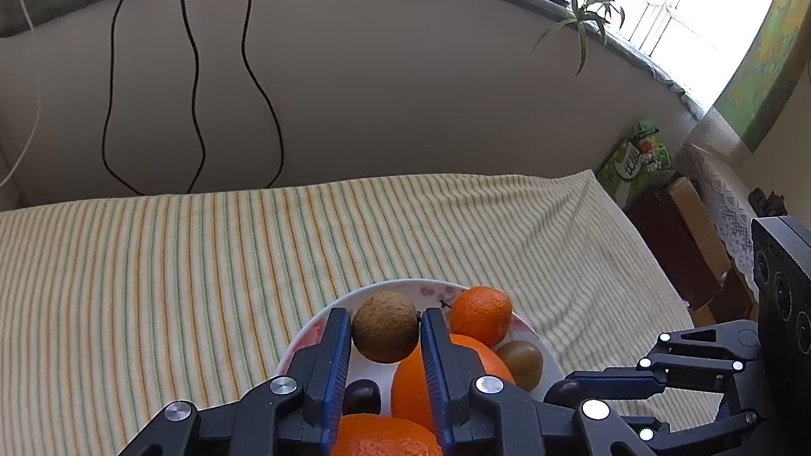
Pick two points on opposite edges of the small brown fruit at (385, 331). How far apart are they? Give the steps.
True size ≈ 2.6 cm
Opposite edges: (385, 291), (385, 362)
Size in pixels = 362 - 291 = 71 px
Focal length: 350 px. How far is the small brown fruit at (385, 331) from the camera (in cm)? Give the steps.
Distance = focal length × true size / size in pixels = 350 × 2.6 / 71 = 12.8 cm
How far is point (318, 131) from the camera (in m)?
0.44
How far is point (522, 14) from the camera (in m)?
0.39
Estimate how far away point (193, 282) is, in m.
0.20
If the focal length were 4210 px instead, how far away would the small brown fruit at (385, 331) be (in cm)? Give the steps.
Distance = focal length × true size / size in pixels = 4210 × 2.6 / 71 = 154.2 cm
